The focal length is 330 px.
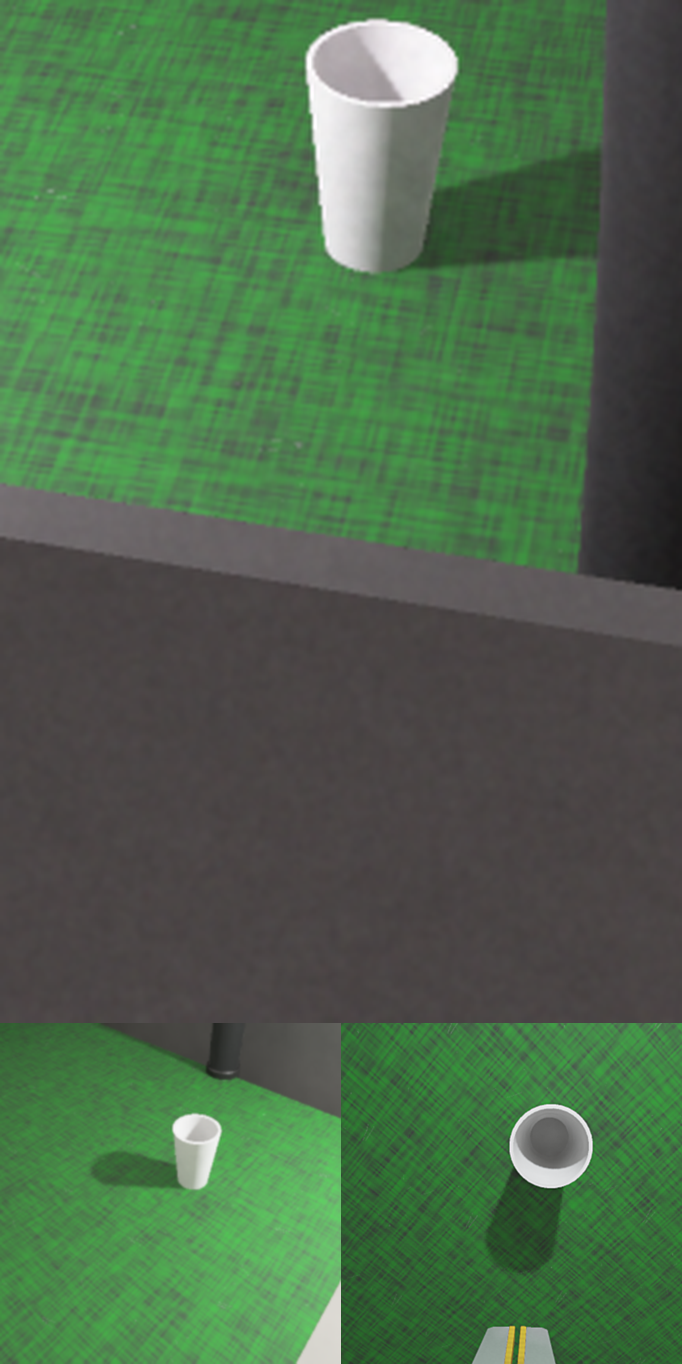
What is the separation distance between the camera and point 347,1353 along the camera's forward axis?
0.53 m

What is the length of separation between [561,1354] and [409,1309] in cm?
23.5

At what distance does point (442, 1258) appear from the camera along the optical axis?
0.47 m

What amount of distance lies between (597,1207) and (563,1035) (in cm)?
21.4

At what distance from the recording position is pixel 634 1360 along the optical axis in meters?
0.49

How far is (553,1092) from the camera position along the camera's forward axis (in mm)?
405

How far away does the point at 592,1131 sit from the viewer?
16.20 inches

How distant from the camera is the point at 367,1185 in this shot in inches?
18.02

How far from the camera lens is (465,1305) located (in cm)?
49.1

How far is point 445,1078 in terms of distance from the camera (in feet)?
1.36

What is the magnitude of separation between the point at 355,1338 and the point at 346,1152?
11.02 inches

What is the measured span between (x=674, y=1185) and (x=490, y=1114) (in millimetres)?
253

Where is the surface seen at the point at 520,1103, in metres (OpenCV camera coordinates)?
(0.012, -0.110, 0.412)

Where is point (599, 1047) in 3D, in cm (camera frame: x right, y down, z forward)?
(10.3, -17.1, 38.7)

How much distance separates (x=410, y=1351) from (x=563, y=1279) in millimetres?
261

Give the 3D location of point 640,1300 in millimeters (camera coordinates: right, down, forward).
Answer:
(186, 155, 464)

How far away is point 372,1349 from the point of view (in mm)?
524
